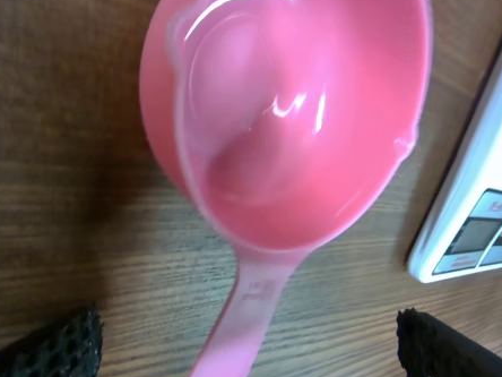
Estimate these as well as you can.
image from the wrist: is it up or down to get on the pink scoop
Reply in plain English.
For pointing at the pink scoop, the required shift in the wrist image is up.

Give the lateral move that would center the gripper on the pink scoop. Give it in millimeters. Reply in plain English.
Compared with the fingertips, the pink scoop sits off to the side by 12 mm right.

how far forward must the claw go to be level with the pink scoop
Give it in millimeters. Reply in plain English.
The pink scoop lies ahead of the gripper tips, along the gripper axis, by 39 mm.

